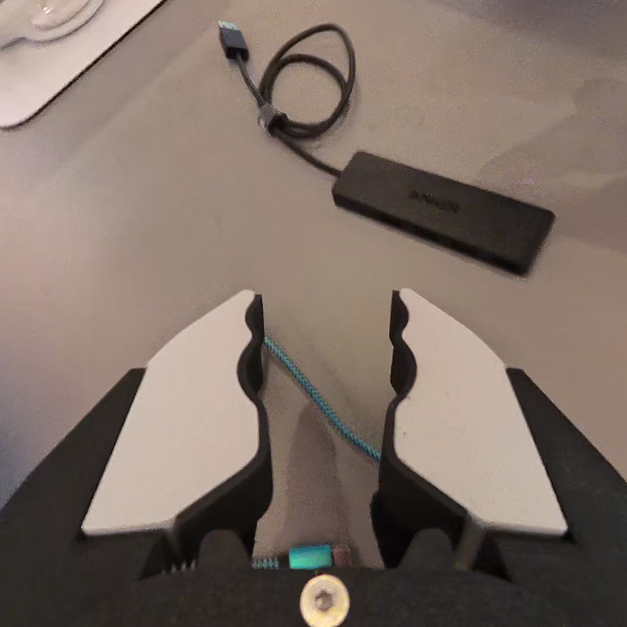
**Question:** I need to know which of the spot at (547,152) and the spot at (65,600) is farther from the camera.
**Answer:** the spot at (547,152)

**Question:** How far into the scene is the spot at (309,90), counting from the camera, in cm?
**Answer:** 26.5 cm

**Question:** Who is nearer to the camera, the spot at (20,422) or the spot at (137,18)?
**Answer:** the spot at (20,422)

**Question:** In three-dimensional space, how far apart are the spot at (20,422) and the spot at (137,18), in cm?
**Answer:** 31.9 cm

